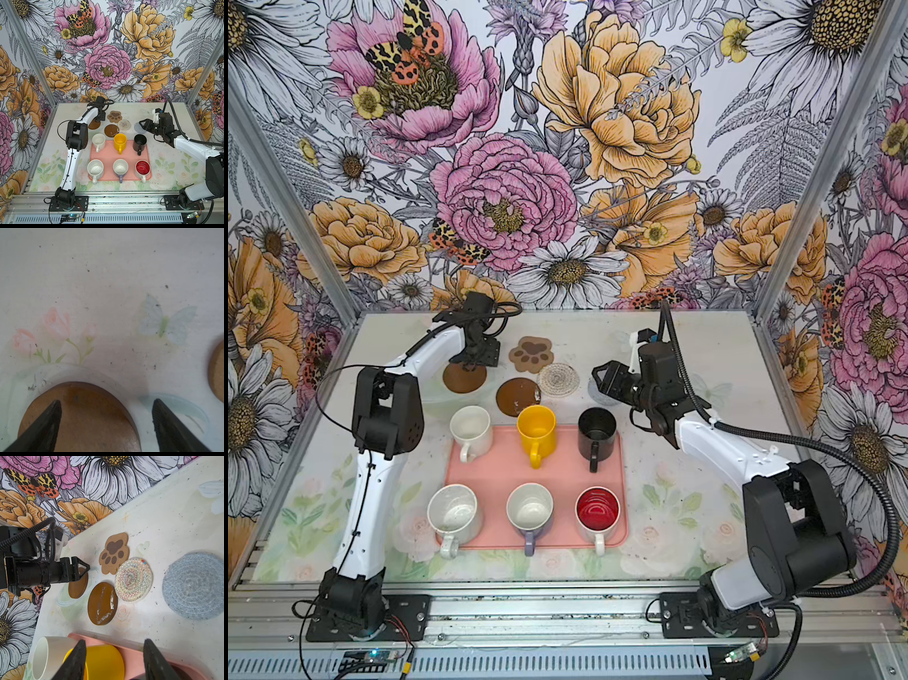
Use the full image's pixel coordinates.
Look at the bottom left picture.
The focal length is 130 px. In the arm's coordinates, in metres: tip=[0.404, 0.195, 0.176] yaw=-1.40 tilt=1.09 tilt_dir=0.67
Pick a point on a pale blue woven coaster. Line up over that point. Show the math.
Pale blue woven coaster: pixel (198, 585)
Going straight down, the gripper lands at: (180, 639)
Offset right in the picture ≈ 0.046 m
Offset up in the picture ≈ 0.074 m
Picture right, in the arm's axes = (cos(yaw), sin(yaw)) = (cos(-1.40), sin(-1.40)) = (0.170, -0.985)
Picture up, in the arm's axes = (-sin(yaw), cos(yaw)) = (0.985, 0.170)
Move = offset right × picture right + offset up × picture up = 0.046 × (0.170, -0.985) + 0.074 × (0.985, 0.170) = (0.081, -0.033) m
New position = tip + move = (0.404, 0.195) + (0.081, -0.033) = (0.485, 0.162) m
Distance to move = √(0.081² + (-0.033)²) = 0.087 m
Lined up to begin with (within 0.02 m)? 0.087 ≥ 0.02, so no
